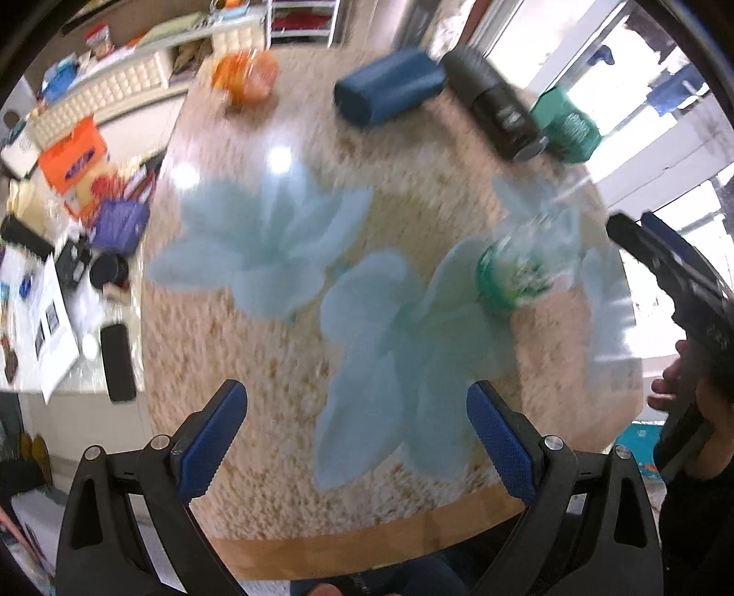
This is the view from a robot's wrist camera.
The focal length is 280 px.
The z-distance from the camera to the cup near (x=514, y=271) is 18.8 cm.
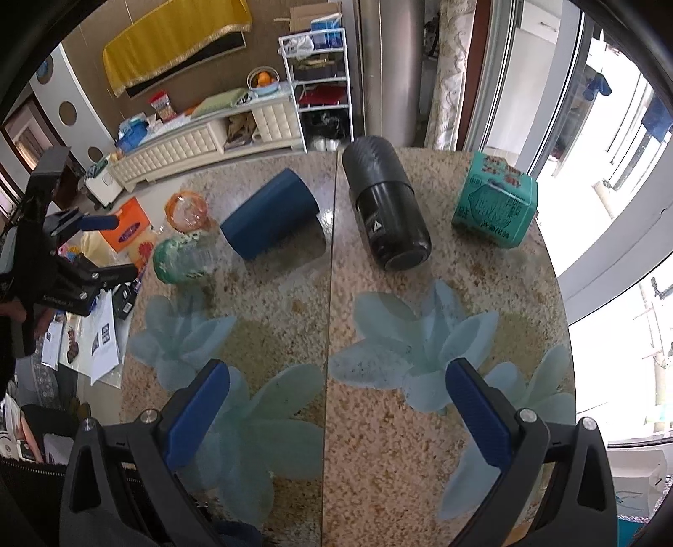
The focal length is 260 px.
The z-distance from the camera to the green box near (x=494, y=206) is 24.2 cm.
